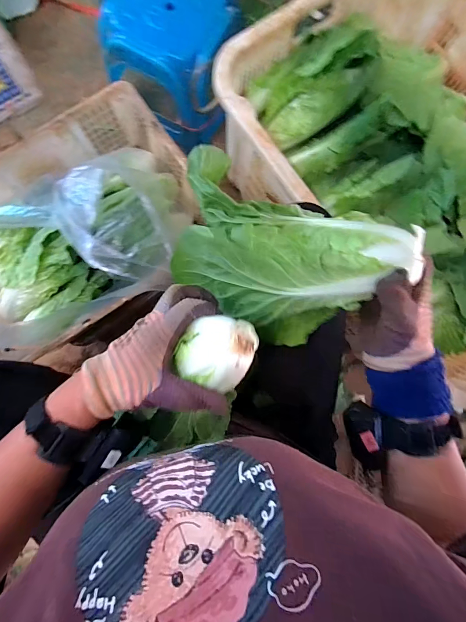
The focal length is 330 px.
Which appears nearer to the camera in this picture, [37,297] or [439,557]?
[439,557]

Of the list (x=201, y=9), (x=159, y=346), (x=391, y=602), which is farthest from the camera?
(x=201, y=9)

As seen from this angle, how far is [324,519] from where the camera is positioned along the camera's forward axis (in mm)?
214

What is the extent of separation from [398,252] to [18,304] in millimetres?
574

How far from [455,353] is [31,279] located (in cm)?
76.5

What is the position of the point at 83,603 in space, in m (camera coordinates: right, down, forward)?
(-0.082, 0.158, 0.184)

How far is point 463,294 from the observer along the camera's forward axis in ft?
1.939

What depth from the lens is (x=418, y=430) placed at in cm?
34.5

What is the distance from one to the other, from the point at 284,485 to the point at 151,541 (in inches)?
3.62

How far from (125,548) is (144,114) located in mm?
658

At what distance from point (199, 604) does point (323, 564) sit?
7.1cm

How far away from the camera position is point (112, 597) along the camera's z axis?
0.617ft

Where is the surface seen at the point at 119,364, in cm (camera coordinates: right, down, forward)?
(-10.2, 4.6, 29.1)

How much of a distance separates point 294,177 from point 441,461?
1.312 feet

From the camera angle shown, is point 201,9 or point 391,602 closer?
point 391,602

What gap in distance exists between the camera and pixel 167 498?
0.761ft

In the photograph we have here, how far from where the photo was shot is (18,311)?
1.828ft

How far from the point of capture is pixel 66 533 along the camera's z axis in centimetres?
21.8

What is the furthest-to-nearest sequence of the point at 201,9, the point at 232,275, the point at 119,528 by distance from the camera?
the point at 201,9, the point at 232,275, the point at 119,528

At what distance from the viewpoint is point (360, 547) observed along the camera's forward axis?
7.89 inches

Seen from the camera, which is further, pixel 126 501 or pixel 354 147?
pixel 354 147

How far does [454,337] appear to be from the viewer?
25.01 inches

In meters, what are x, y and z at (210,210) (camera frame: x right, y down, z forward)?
(-0.024, -0.103, 0.327)
